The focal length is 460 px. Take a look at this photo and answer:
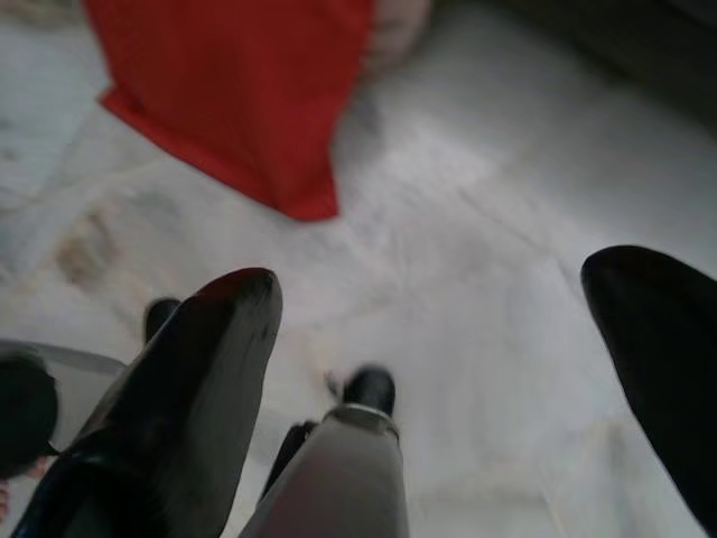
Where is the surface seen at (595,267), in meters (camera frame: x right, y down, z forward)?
(0.050, 0.001, 0.096)

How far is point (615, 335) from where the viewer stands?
89mm

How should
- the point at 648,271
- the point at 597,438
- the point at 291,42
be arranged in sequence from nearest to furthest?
the point at 648,271 → the point at 291,42 → the point at 597,438

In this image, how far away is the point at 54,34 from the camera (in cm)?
80.1

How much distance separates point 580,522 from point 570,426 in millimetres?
126

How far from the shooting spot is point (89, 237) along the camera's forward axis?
685 millimetres

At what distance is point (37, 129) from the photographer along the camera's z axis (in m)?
0.742

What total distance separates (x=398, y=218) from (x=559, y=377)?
11.92 inches

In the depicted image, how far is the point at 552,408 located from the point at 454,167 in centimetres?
35.0

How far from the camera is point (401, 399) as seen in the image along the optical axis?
625 mm

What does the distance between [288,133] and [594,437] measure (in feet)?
1.783

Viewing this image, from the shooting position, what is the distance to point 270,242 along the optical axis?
0.654m

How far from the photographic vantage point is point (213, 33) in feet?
1.375

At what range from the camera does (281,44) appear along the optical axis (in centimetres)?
40.3

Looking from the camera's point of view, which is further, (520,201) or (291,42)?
(520,201)

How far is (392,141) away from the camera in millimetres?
644

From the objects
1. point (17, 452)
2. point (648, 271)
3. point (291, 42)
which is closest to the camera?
point (648, 271)

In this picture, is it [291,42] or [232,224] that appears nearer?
[291,42]

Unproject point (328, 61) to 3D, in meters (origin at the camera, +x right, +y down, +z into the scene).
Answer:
(-0.027, -0.188, 0.429)

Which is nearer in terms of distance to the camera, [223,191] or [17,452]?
[17,452]

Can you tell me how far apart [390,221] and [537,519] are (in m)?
0.442

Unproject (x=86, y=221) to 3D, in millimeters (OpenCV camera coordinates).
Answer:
(-408, -60, 688)

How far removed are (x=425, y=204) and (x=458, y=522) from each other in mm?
431
